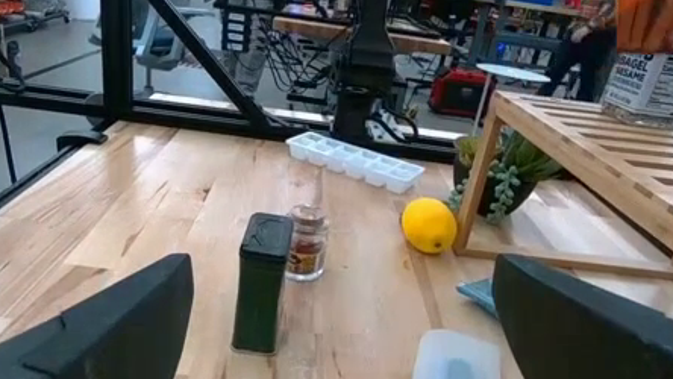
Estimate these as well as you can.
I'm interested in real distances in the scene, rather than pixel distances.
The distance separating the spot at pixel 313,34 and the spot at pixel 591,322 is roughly 85 in.
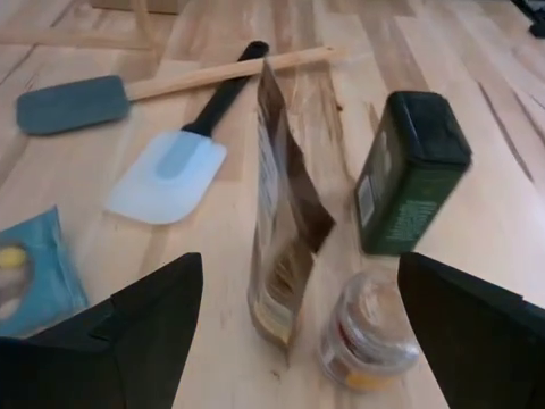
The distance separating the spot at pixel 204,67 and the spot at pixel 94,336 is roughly 13 in.
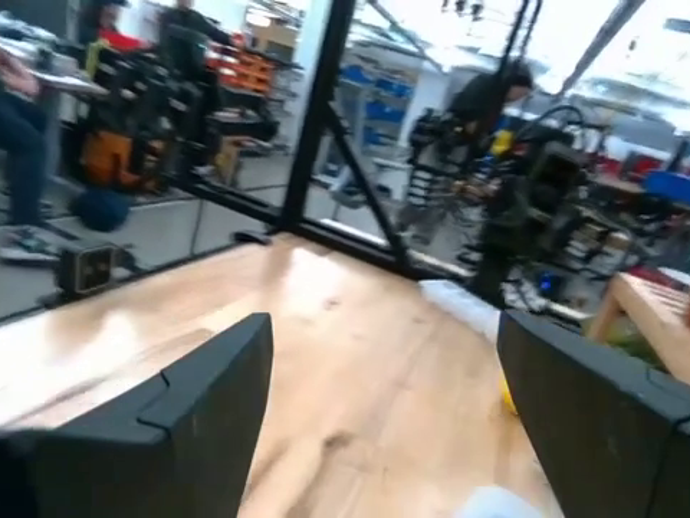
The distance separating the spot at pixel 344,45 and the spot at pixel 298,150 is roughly 7 in.
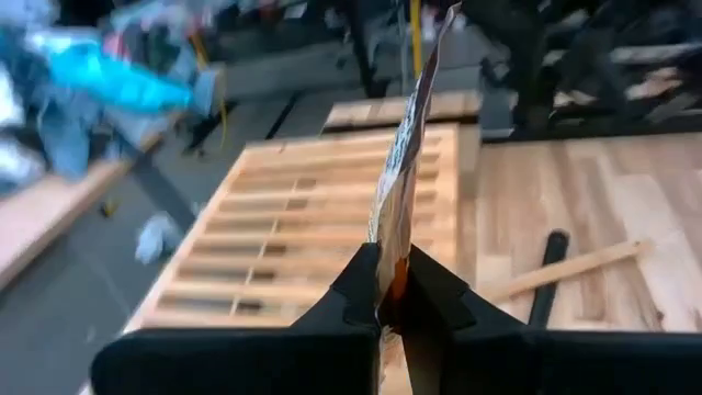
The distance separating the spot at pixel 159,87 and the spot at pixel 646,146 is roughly 43 in.
